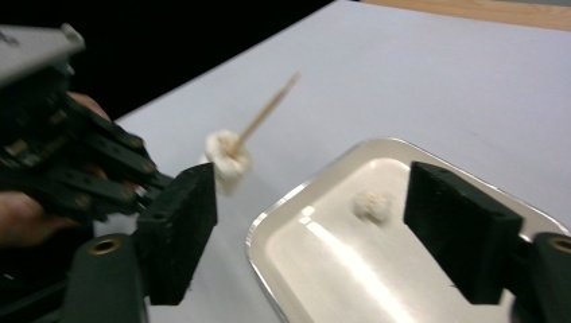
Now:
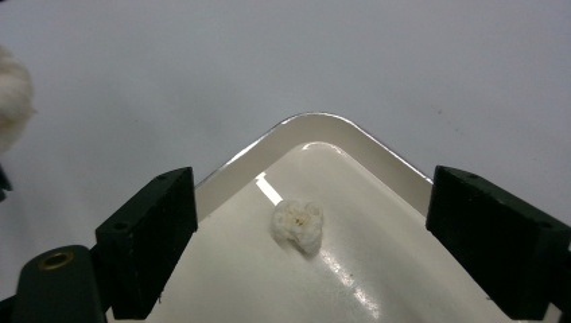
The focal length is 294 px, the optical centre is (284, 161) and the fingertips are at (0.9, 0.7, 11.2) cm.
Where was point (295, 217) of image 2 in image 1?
[370, 199]
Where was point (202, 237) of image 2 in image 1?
[306, 217]
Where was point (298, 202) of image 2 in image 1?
[371, 190]
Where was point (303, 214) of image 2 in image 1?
[375, 197]
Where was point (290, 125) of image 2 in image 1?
[362, 146]
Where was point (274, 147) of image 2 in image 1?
[352, 161]
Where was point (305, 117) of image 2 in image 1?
[373, 140]
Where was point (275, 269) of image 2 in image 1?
[357, 233]
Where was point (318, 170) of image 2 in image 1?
[384, 175]
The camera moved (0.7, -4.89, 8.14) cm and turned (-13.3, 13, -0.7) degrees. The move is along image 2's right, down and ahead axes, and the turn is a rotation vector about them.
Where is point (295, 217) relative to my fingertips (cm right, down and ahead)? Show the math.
In image 1: (370, 199)
Lens distortion: small
Corrected for the turn = (370, 199) rotated by (13.3, -13, 0.7) degrees = (301, 131)
Disparity in y = 131 - 217 = -86 px
Pixels from centre = 131 - 161 = -30 px
Depth = (focal length · move down - pixels from centre · move ahead) / disparity = (294 · (-4.89) - (-30) · 8.14) / (-86) = (-1437.66 - (-244.2)) / (-86) = -1193.46 / (-86) = 13.9 cm
Right of the camera = (x - centre x) · depth / focal length = (295 - 284) · 13.9 / 294 = 0.5 cm
Down from the camera = (y - centre y) · depth / focal length = (217 - 161) · 13.9 / 294 = 2.6 cm
Offset = (right, down, depth) - fingertips = (0.5, 2.6, 13.9) - (0.9, 0.7, 11.2) = (-0.4, 1.9, 2.7) cm
Would the fingertips close on that exact spot? no
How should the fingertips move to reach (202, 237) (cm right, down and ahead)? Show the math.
In image 1: (306, 217)
Lens distortion: small
Corrected for the turn = (306, 217) rotated by (13.3, -13, 0.7) degrees = (239, 148)
Disparity in y = 148 - 237 = -89 px
Pixels from centre = 148 - 161 = -13 px
Depth = (focal length · move down - pixels from centre · move ahead) / disparity = (294 · (-4.89) - (-13) · 8.14) / (-89) = (-1437.66 - (-105.82)) / (-89) = -1331.84 / (-89) = 15.0 cm
Right of the camera = (x - centre x) · depth / focal length = (202 - 284) · 15.0 / 294 = -4.2 cm
Down from the camera = (y - centre y) · depth / focal length = (237 - 161) · 15.0 / 294 = 3.9 cm
Offset = (right, down, depth) - fingertips = (-4.2, 3.9, 15.0) - (0.9, 0.7, 11.2) = (-5.1, 3.2, 3.8) cm
Would the fingertips close on that exact spot? no
